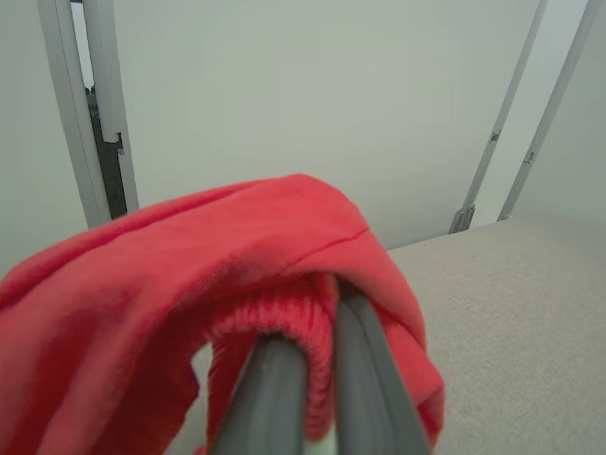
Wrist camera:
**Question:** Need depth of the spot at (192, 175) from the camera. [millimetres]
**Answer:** 534 mm

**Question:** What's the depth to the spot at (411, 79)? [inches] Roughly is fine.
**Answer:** 26 in

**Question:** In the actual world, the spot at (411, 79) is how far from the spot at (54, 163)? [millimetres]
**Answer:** 662 mm

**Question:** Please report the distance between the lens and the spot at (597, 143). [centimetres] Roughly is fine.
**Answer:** 70 cm

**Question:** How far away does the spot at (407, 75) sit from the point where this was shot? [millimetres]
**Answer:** 643 mm

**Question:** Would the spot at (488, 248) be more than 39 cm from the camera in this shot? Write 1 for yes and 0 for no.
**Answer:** 1

